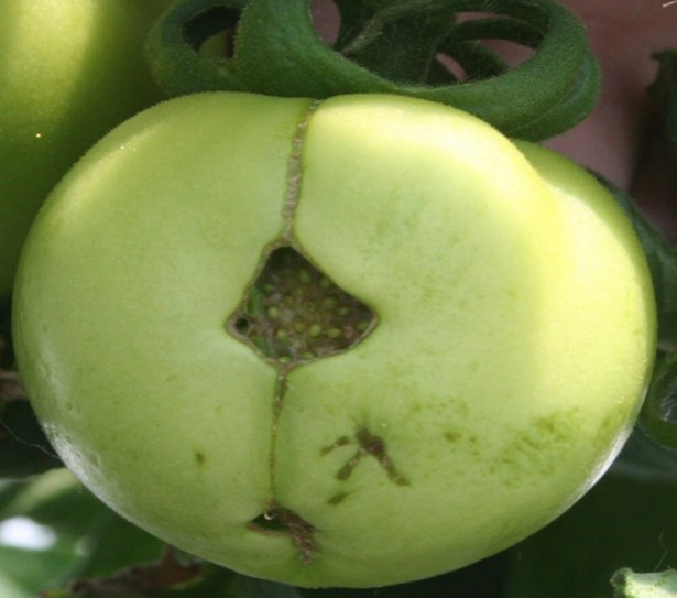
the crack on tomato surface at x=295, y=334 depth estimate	24.7 centimeters.
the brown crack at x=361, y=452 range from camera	24.2 centimeters.
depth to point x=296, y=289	24.8 centimeters.
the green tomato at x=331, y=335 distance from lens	24.5 centimeters.
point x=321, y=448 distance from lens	24.2 centimeters.
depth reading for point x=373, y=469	24.4 centimeters.
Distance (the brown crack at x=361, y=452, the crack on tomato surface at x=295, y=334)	1.6 centimeters.
